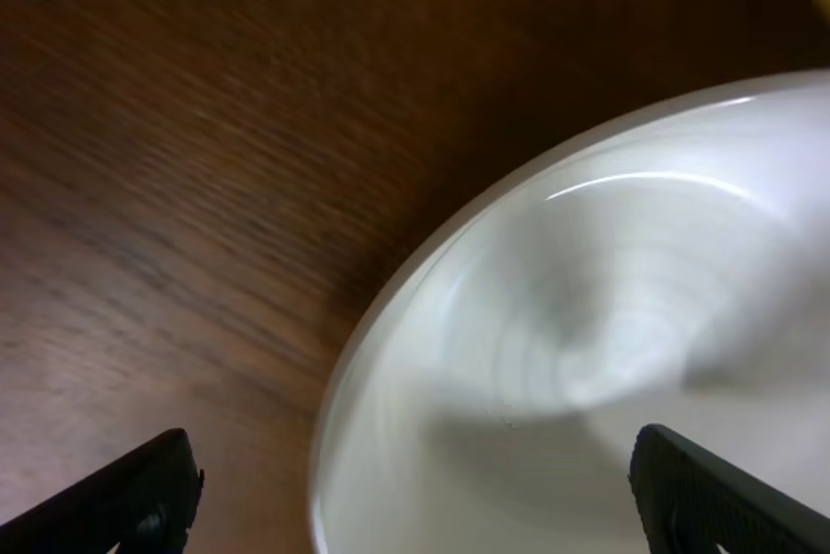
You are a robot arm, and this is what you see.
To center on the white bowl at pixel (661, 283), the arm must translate right.
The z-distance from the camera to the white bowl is 10.8 cm.
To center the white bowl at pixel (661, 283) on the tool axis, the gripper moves 5.3 cm right and 2.4 cm up.
